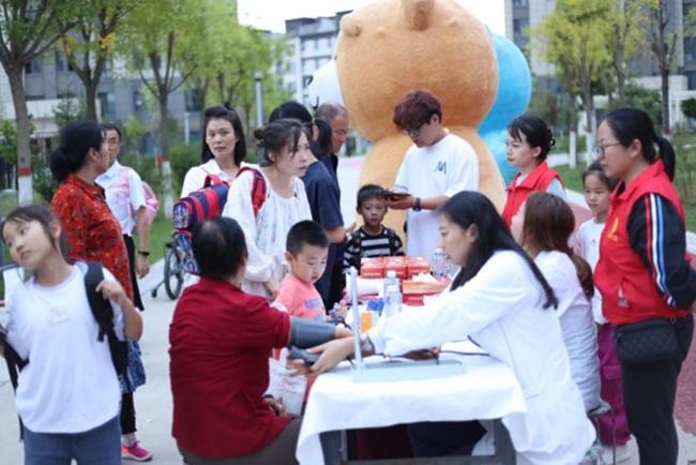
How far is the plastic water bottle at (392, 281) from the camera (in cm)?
525.4
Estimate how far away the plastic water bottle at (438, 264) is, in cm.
581.2
